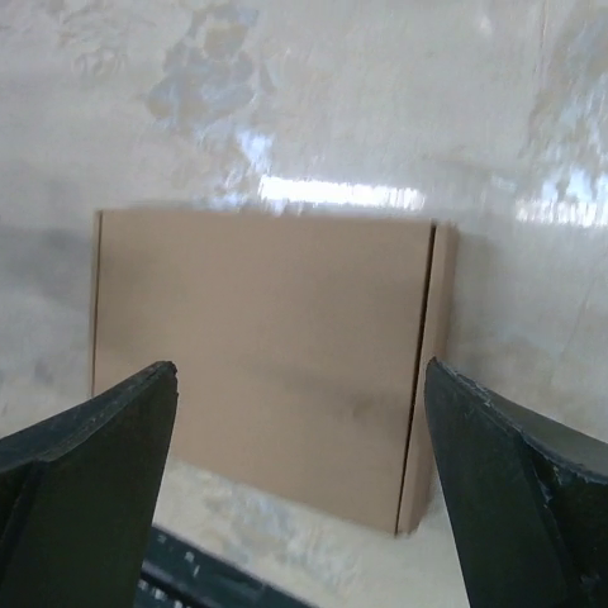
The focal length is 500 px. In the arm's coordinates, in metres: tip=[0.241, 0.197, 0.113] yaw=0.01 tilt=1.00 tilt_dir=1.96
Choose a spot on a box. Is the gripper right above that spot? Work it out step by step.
Box: pixel (299, 323)
Spot straight below the gripper: (381, 358)
Error right in the picture ≈ -0.040 m
Error up in the picture ≈ 0.013 m
Picture right, in the arm's axes = (cos(yaw), sin(yaw)) = (cos(0.01), sin(0.01)) = (1.000, 0.010)
Picture up, in the arm's axes = (-sin(yaw), cos(yaw)) = (-0.010, 1.000)
Move = error right × picture right + error up × picture up = -0.040 × (1.000, 0.010) + 0.013 × (-0.010, 1.000) = (-0.040, 0.013) m
Goal = tip + move = (0.241, 0.197) + (-0.040, 0.013) = (0.201, 0.210) m
Length of the move = √((-0.040)² + 0.013²) = 0.042 m
Lined up (within 0.02 m)? 0.042 ≥ 0.02, so no
